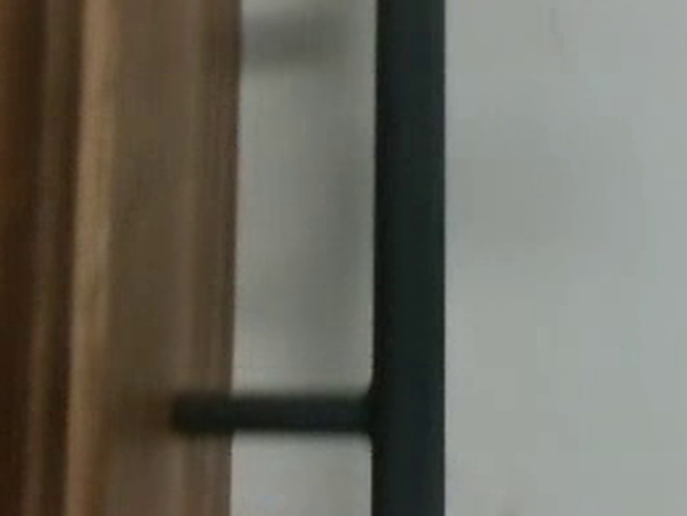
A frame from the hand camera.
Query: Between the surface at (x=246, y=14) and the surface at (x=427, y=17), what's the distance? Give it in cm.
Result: about 9.6 centimeters
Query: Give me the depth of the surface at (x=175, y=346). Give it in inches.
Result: about 13.1 inches
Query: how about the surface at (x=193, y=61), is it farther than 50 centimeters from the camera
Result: no
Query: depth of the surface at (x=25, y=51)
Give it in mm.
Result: about 278 millimeters
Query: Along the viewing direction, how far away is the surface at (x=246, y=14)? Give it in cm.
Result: about 42.0 centimeters
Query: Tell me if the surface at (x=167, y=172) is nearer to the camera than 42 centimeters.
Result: yes
